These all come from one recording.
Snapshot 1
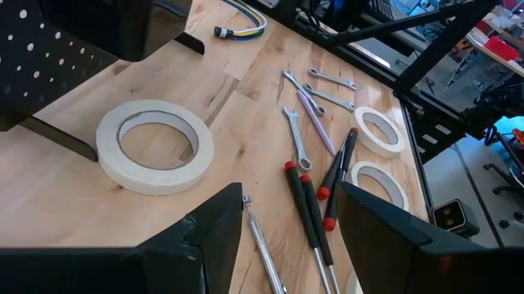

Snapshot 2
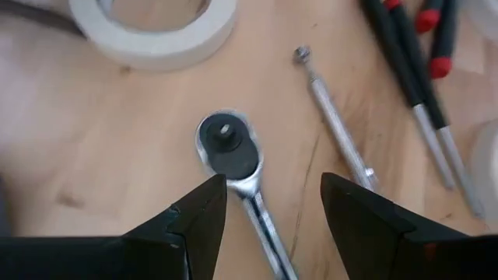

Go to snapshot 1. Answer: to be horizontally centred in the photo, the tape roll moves right.
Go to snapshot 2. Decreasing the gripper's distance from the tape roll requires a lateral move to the left.
